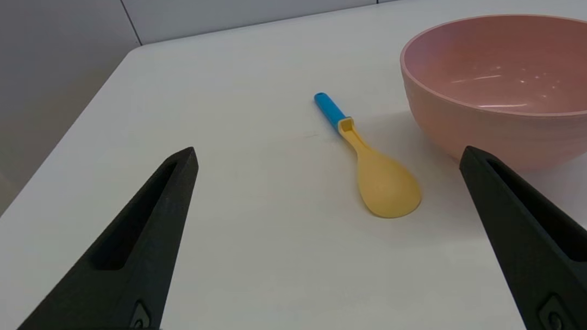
The distance between the lens and the spoon at pixel (372, 166) is 27cm.
Looking at the surface at (585, 317) and the surface at (180, 325), the one further back is the surface at (180, 325).
The picture puts the surface at (295, 67) at a depth of 44cm.
